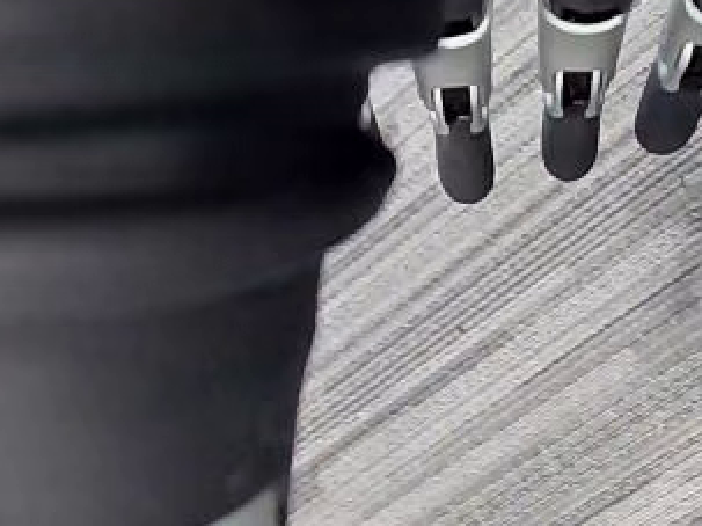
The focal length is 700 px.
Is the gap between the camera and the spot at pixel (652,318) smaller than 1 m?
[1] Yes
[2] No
[1]
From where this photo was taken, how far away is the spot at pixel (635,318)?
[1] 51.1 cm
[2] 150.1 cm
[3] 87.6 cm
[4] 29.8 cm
[1]
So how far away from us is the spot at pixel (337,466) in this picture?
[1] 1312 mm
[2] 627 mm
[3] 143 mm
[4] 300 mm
[2]
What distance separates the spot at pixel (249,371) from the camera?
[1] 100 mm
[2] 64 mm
[2]
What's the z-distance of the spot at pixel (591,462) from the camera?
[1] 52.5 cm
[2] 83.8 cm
[1]
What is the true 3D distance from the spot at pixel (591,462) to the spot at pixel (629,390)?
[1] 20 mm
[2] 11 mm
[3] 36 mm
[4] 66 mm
[4]
